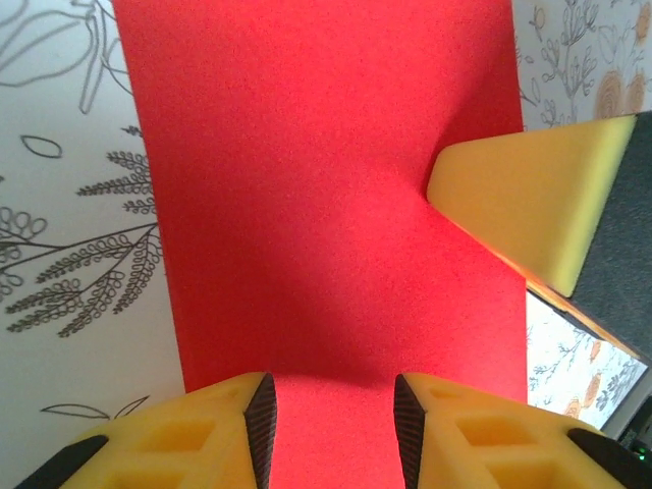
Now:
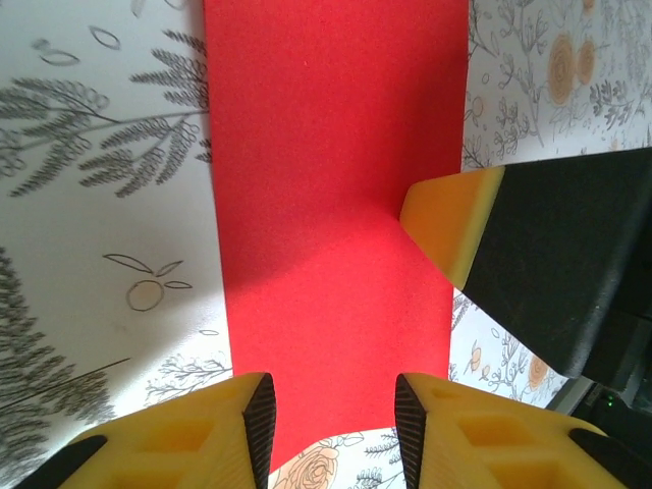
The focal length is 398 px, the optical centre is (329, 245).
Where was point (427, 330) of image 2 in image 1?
hidden
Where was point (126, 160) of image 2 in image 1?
[72, 291]
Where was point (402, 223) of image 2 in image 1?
moved
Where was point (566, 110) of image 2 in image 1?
hidden
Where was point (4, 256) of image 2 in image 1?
out of view
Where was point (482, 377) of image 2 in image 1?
hidden
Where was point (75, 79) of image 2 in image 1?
[0, 204]
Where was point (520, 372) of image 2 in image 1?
hidden
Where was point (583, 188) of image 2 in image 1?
out of view
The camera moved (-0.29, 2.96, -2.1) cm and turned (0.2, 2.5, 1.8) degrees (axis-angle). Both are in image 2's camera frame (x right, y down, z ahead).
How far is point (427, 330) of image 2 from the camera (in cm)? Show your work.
Match in image 1: hidden, so can't triangulate
Depth ≈ 17.1 cm
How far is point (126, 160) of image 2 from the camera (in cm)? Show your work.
Match in image 1: (72, 291)
Lens distortion: small
Without the rotation = (72, 291) rotated by (-0.2, -2.5, -1.8) degrees = (48, 302)
Shift in y = 302 − 160 = 142 px
Pixels from centre = 302 − 245 = 57 px
Depth = (focal length × move down − pixels from centre × move ahead) / shift = (398 × 2.96 − 57 × (-2.1)) / 142 = (1178.08 − (-119.7)) / 142 = 1297.78 / 142 = 9.1 cm
